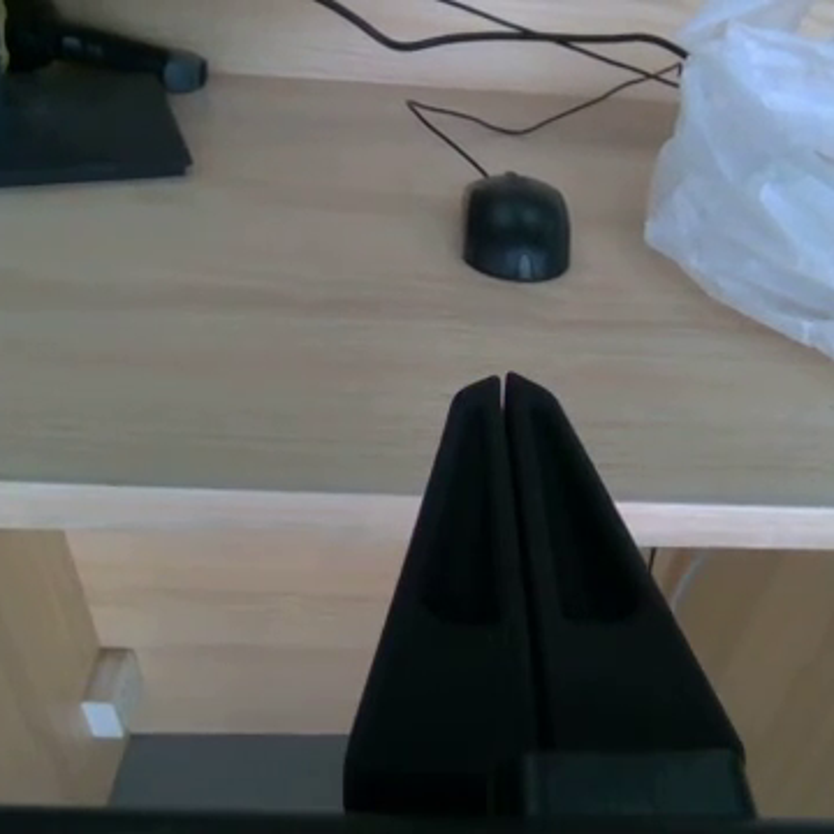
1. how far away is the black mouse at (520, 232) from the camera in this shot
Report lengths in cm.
34.5 cm
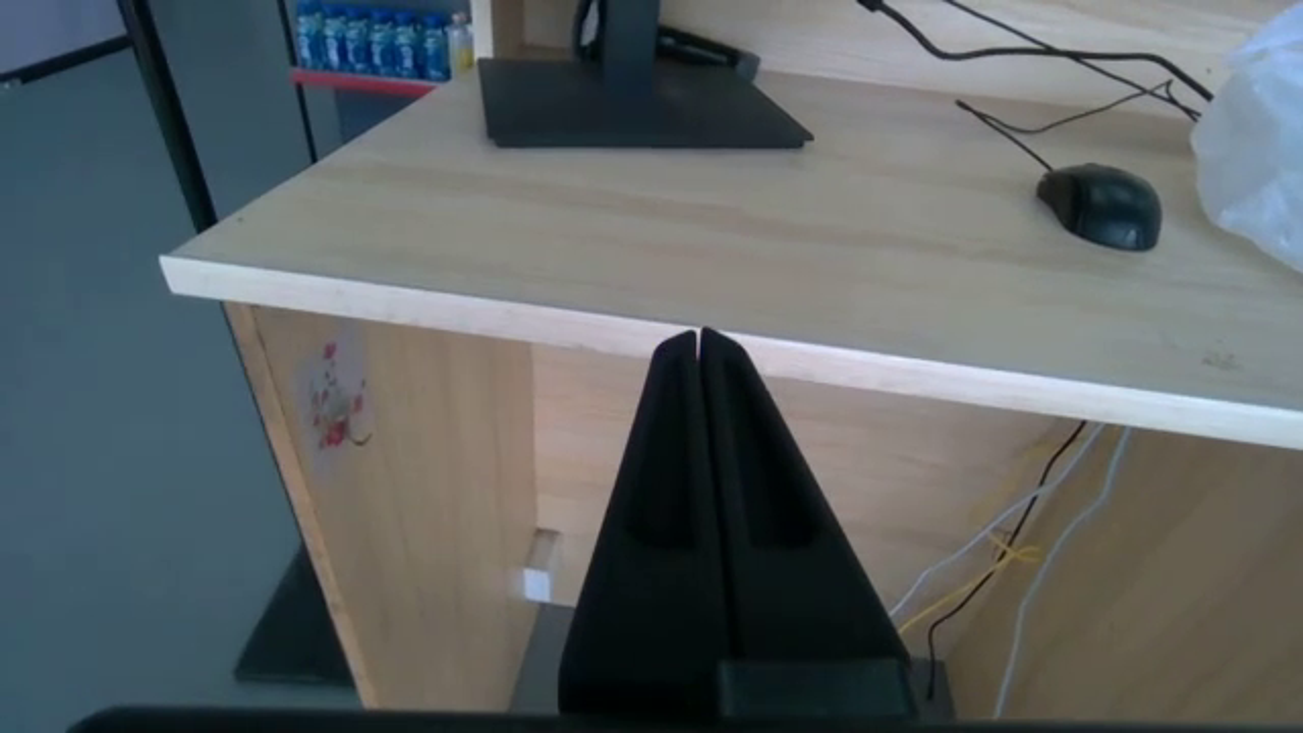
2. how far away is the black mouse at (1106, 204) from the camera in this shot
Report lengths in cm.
37.1 cm
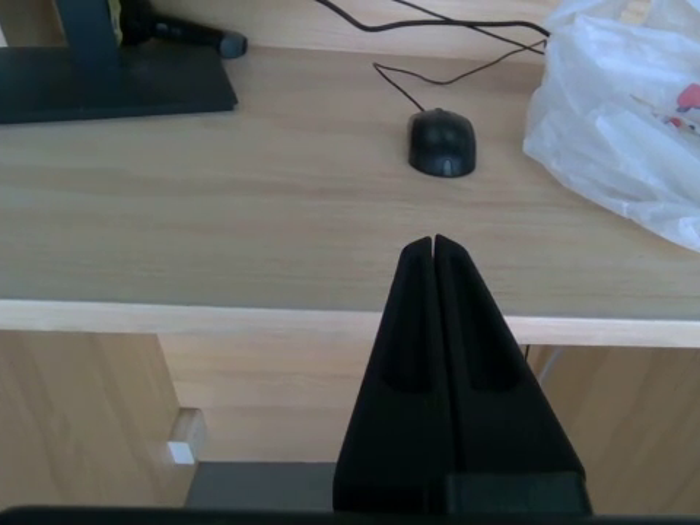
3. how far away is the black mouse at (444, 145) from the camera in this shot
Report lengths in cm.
34.5 cm
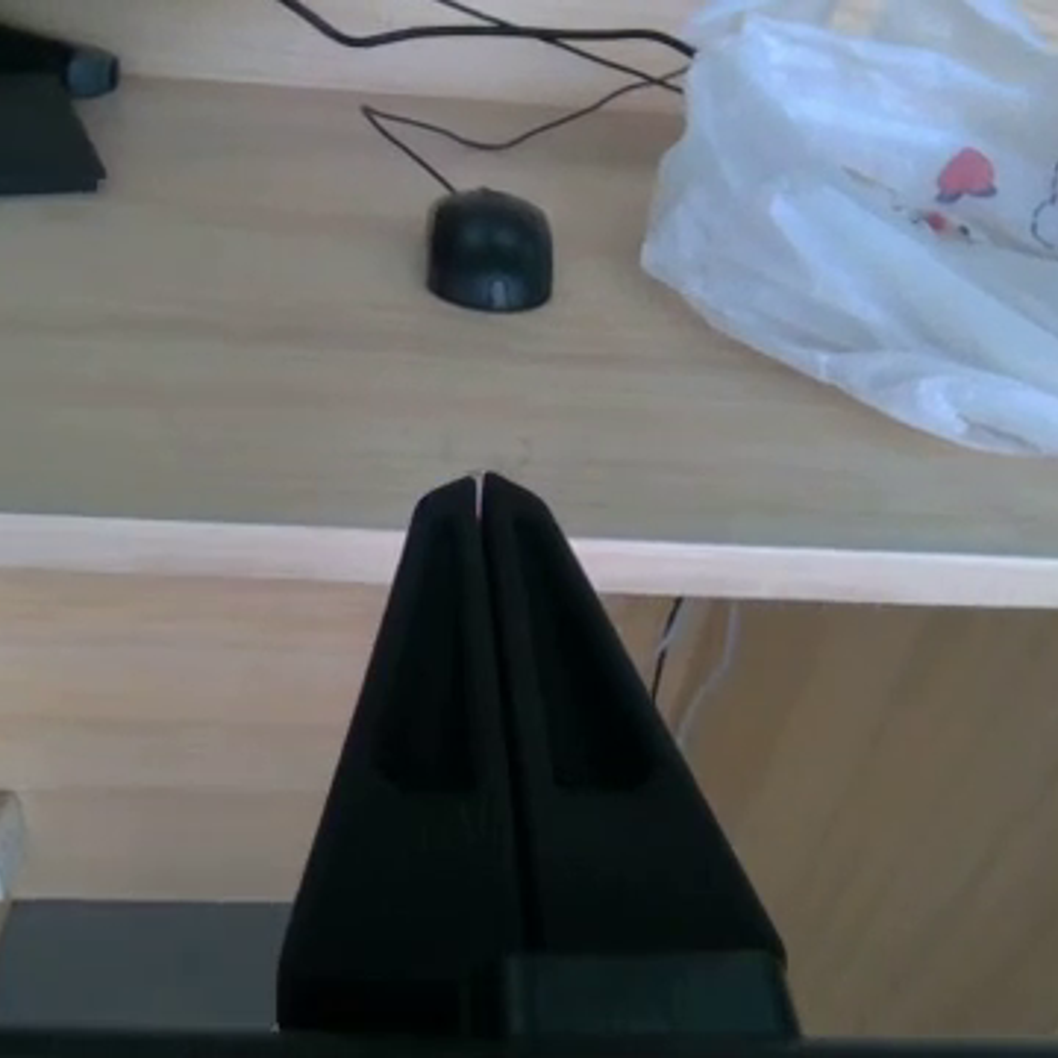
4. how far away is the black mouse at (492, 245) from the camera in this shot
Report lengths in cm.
37.4 cm
